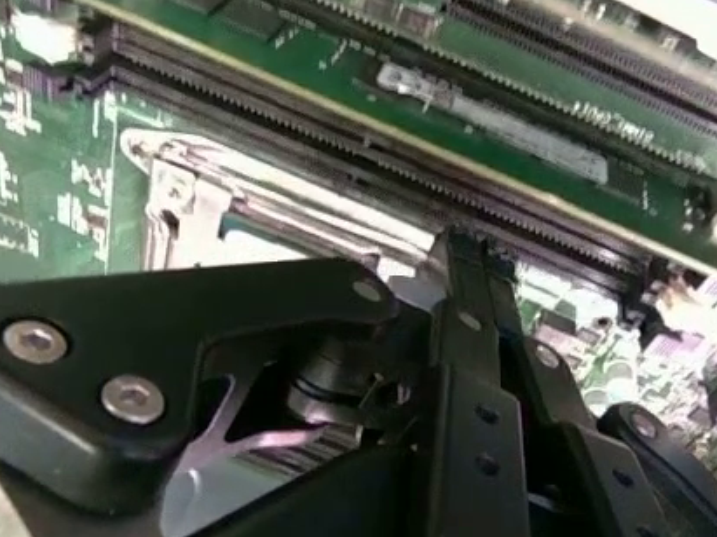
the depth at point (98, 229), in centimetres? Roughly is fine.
About 20 cm from the camera.
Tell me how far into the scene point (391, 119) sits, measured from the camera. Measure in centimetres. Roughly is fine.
It's 12 cm away.
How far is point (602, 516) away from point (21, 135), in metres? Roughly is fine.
roughly 0.17 m
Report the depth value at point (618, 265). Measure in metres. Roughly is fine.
It's roughly 0.16 m from the lens.
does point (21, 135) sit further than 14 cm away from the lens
Yes
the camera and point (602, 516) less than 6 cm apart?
No
